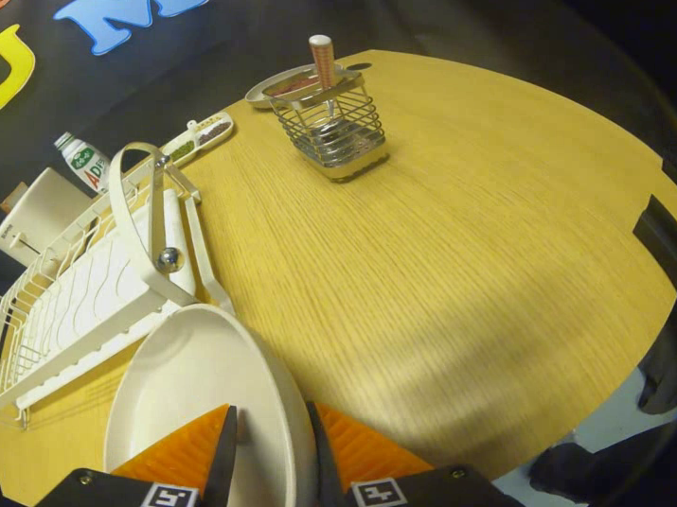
distance the surface at (276, 231) to the surface at (372, 393): 6.5 inches.
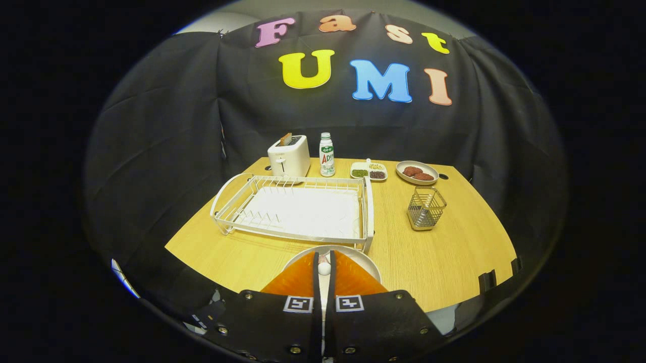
distance the white toaster located at (288, 157) to the white plate located at (368, 263): 17.8 inches.
